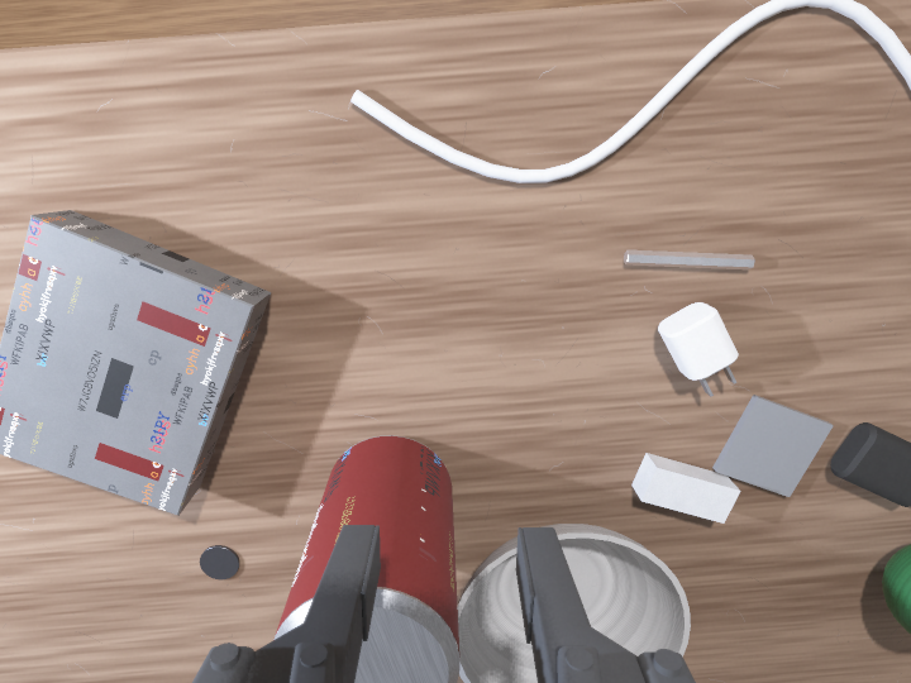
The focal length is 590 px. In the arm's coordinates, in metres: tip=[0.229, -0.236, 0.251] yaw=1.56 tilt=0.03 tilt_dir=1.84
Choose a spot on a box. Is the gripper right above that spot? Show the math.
Box: pixel (120, 359)
Spot straight below the gripper: (442, 347)
Offset right in the picture ≈ -0.143 m
Offset up in the picture ≈ 0.002 m
Picture right, in the arm's axes = (cos(yaw), sin(yaw)) = (cos(1.56), sin(1.56)) = (0.011, 1.000)
Picture up, in the arm's axes = (-sin(yaw), cos(yaw)) = (-1.000, 0.011)
Move = offset right × picture right + offset up × picture up = -0.143 × (0.011, 1.000) + 0.002 × (-1.000, 0.011) = (-0.004, -0.143) m
New position = tip + move = (0.229, -0.236) + (-0.004, -0.143) = (0.225, -0.379) m
Length of the move = √((-0.004)² + (-0.143)²) = 0.143 m
Lined up (within 0.02 m)? 0.143 ≥ 0.02, so no
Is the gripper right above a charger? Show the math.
Charger: pixel (699, 343)
Spot straight below the gripper: (442, 347)
Offset right in the picture ≈ 0.119 m
Offset up in the picture ≈ 0.009 m
Picture right, in the arm's axes = (cos(yaw), sin(yaw)) = (cos(1.56), sin(1.56)) = (0.011, 1.000)
Picture up, in the arm's axes = (-sin(yaw), cos(yaw)) = (-1.000, 0.011)
Move = offset right × picture right + offset up × picture up = 0.119 × (0.011, 1.000) + 0.009 × (-1.000, 0.011) = (-0.008, 0.119) m
New position = tip + move = (0.229, -0.236) + (-0.008, 0.119) = (0.221, -0.117) m
Length of the move = √((-0.008)² + 0.119²) = 0.119 m
Lined up (within 0.02 m)? 0.119 ≥ 0.02, so no
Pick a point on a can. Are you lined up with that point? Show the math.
Can: pixel (411, 558)
Spot straight below the gripper: (442, 347)
Offset right in the picture ≈ -0.011 m
Offset up in the picture ≈ -0.051 m
Picture right, in the arm's axes = (cos(yaw), sin(yaw)) = (cos(1.56), sin(1.56)) = (0.011, 1.000)
Picture up, in the arm's axes = (-sin(yaw), cos(yaw)) = (-1.000, 0.011)
Move = offset right × picture right + offset up × picture up = -0.011 × (0.011, 1.000) + (-0.051) × (-1.000, 0.011) = (0.051, -0.012) m
New position = tip + move = (0.229, -0.236) + (0.051, -0.012) = (0.280, -0.248) m
Length of the move = √(0.051² + (-0.012)²) = 0.052 m
Lined up (within 0.02 m)? 0.052 ≥ 0.02, so no
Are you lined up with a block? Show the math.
Block: pixel (685, 488)
Spot straight below the gripper: (442, 347)
Offset right in the picture ≈ 0.126 m
Offset up in the picture ≈ -0.072 m
Picture right, in the arm's axes = (cos(yaw), sin(yaw)) = (cos(1.56), sin(1.56)) = (0.011, 1.000)
Picture up, in the arm's axes = (-sin(yaw), cos(yaw)) = (-1.000, 0.011)
Move = offset right × picture right + offset up × picture up = 0.126 × (0.011, 1.000) + (-0.072) × (-1.000, 0.011) = (0.073, 0.125) m
New position = tip + move = (0.229, -0.236) + (0.073, 0.125) = (0.302, -0.111) m
Length of the move = √(0.073² + 0.125²) = 0.145 m
Lined up (within 0.02 m)? 0.145 ≥ 0.02, so no
